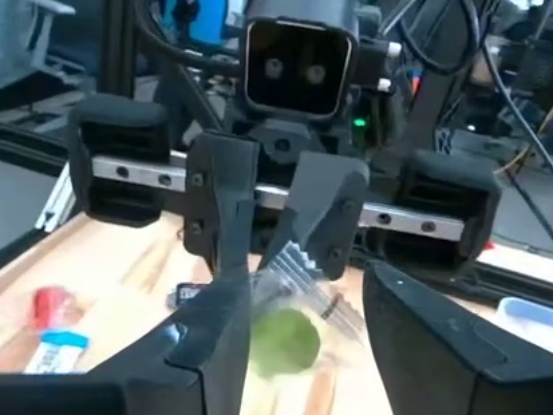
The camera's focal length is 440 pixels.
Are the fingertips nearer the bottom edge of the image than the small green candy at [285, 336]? no
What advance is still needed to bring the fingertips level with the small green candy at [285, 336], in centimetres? 1.3
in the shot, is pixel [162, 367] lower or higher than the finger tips lower
